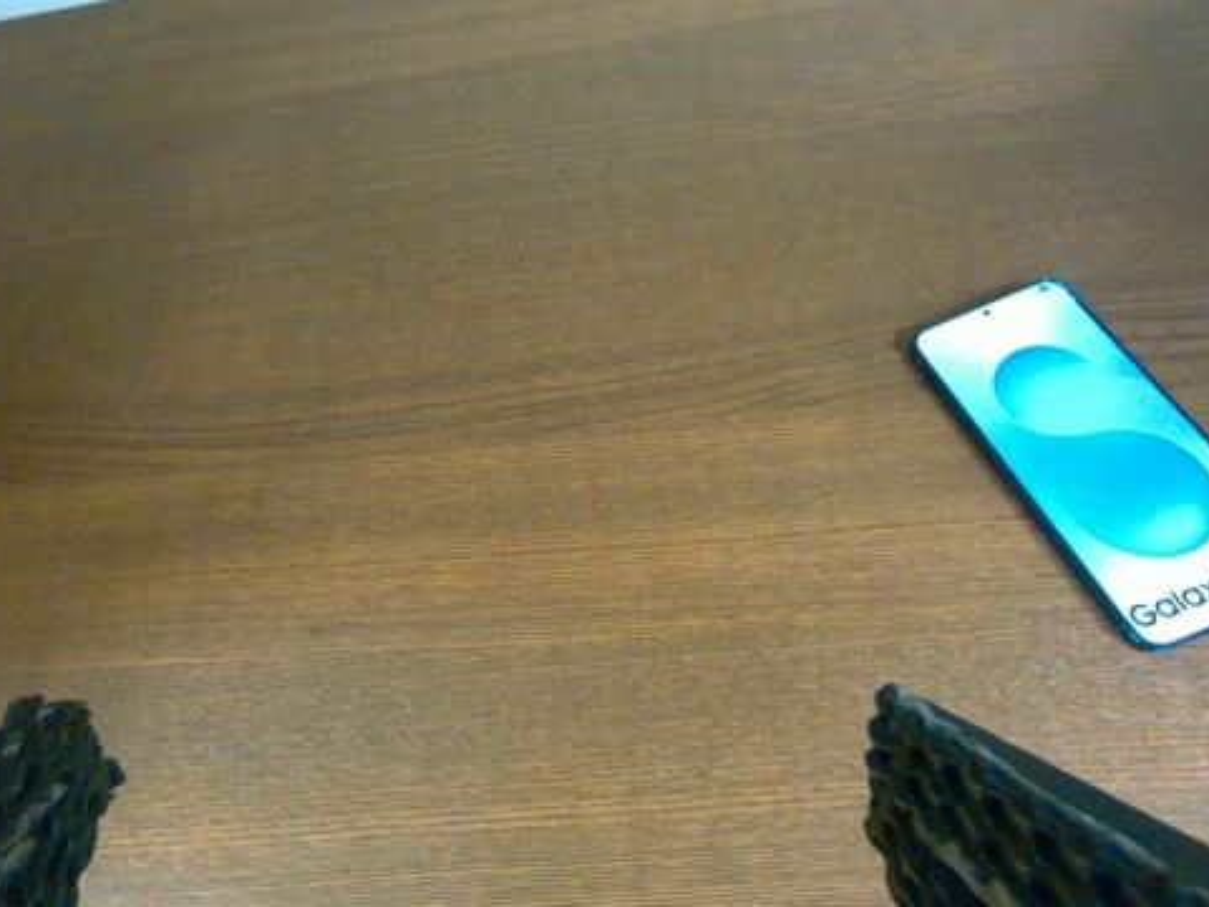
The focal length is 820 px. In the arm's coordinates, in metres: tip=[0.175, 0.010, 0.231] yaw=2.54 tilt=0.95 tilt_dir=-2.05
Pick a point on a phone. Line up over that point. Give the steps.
Phone: pixel (1177, 540)
Going straight down, the gripper lands at: (595, 845)
Gap right in the image ≈ 0.232 m
Gap up in the image ≈ 0.106 m
Image right, in the arm's axes = (cos(yaw), sin(yaw)) = (cos(2.54), sin(2.54)) = (-0.824, 0.566)
Image up, in the arm's axes = (-sin(yaw), cos(yaw)) = (-0.566, -0.824)
Move = gap right · image right + gap up · image up = 0.232 · (-0.824, 0.566) + 0.106 · (-0.566, -0.824) = (-0.251, 0.044) m
Goal = tip + move = (0.175, 0.010) + (-0.251, 0.044) = (-0.076, 0.054) m
Length of the move = √((-0.251)² + 0.044²) = 0.255 m
Lined up to begin with (within 0.02 m)? 0.255 ≥ 0.02, so no
